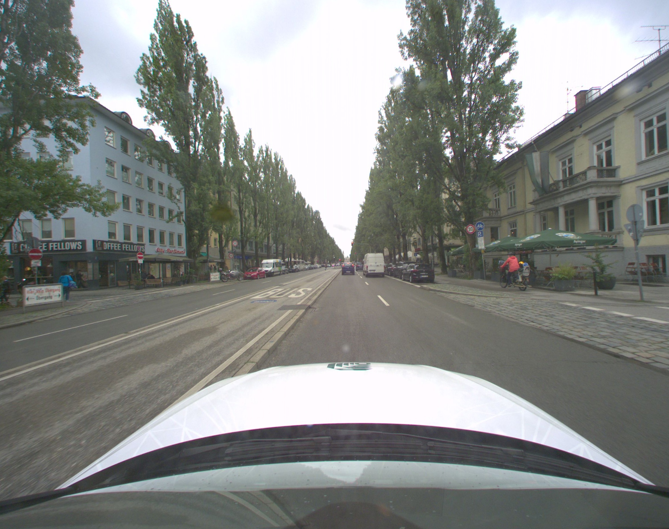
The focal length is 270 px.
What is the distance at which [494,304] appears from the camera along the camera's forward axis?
28.3 ft

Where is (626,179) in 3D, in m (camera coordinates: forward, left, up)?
(14.40, -16.74, 4.82)

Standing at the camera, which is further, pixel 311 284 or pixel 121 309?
pixel 311 284

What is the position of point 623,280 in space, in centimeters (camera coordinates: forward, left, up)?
(1352, -1552, -87)

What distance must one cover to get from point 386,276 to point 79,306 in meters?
23.0

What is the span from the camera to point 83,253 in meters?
24.1

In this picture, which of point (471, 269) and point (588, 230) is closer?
point (588, 230)

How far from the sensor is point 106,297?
17.1 metres

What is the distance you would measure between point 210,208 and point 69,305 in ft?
59.9

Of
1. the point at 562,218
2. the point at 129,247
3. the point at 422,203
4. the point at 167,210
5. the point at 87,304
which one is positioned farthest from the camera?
the point at 167,210

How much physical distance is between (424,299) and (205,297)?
1111 cm

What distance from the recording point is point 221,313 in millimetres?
8250

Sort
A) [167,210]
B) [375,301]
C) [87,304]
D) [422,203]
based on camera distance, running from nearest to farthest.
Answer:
[375,301], [87,304], [422,203], [167,210]

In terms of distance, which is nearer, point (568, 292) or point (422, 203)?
point (568, 292)

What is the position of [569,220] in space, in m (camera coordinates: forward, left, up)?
(19.00, -17.61, 3.22)

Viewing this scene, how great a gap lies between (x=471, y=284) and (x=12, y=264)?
23.6 metres

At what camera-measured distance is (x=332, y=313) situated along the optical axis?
8.12 metres

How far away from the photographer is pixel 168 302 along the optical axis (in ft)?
43.1

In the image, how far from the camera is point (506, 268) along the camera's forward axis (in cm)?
1244

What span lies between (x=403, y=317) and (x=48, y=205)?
19794 mm

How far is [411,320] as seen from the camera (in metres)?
6.92

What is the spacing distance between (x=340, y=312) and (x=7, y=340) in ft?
27.1

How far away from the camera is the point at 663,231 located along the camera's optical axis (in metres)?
12.7
